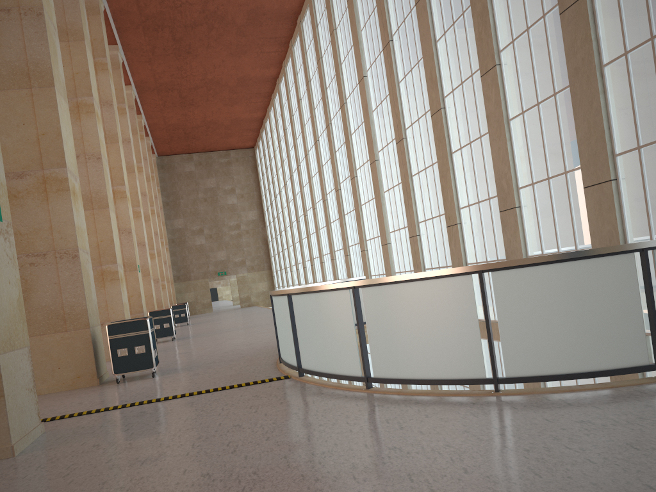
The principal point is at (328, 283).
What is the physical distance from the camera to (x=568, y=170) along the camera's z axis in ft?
39.3

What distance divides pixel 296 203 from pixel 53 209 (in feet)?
95.7

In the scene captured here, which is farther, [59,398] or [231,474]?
[59,398]

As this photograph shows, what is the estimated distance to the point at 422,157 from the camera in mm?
19216

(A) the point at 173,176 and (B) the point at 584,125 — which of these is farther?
(A) the point at 173,176

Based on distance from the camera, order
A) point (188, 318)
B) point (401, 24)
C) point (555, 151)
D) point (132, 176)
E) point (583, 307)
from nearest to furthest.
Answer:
point (583, 307) < point (555, 151) < point (401, 24) < point (132, 176) < point (188, 318)

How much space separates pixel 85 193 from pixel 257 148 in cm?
4193

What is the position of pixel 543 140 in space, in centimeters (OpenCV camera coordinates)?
(479, -317, 1260)

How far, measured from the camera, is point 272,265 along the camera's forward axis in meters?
62.1

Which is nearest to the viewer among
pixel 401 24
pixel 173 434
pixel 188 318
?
pixel 173 434

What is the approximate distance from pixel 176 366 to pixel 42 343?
3.52 m

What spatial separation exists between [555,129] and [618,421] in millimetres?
8176

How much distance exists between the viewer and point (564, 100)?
11.8m

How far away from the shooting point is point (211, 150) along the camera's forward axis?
6110cm

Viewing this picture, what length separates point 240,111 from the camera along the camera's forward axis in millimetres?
49419

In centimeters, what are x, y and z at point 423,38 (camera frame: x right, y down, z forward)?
(296, -754, 1750)

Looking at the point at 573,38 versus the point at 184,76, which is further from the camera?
the point at 184,76

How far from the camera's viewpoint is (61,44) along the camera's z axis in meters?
20.7

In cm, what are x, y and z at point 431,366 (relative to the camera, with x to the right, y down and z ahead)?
(150, 120, 820)

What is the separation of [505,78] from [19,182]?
1229 centimetres

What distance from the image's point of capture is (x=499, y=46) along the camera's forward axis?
45.2 ft

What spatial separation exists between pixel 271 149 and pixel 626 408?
1900 inches

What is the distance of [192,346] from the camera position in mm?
22104
